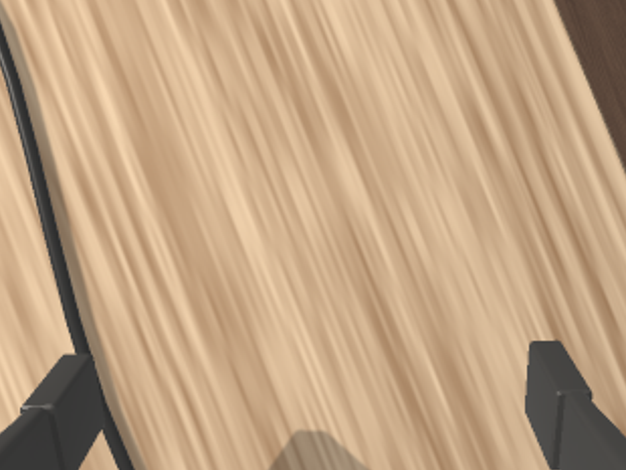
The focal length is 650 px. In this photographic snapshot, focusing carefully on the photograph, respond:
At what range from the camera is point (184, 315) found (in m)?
0.18

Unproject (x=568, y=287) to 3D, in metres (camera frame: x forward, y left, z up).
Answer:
(0.194, -0.077, -0.016)

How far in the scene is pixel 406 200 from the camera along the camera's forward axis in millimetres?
191

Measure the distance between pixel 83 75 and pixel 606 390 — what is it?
0.583 feet

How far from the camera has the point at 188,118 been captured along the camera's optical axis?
0.615 ft

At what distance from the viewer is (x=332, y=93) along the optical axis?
0.628 ft

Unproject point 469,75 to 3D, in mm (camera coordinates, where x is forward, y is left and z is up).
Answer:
(196, -48, 49)

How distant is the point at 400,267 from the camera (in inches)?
7.47

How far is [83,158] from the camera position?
18.4 centimetres

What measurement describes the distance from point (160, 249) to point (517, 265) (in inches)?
4.10

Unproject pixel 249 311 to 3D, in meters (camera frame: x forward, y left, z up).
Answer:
(0.185, 0.018, -0.021)

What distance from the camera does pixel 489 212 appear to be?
0.634 ft

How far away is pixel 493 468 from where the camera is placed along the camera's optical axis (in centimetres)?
18.8

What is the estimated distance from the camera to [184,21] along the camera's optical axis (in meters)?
0.19
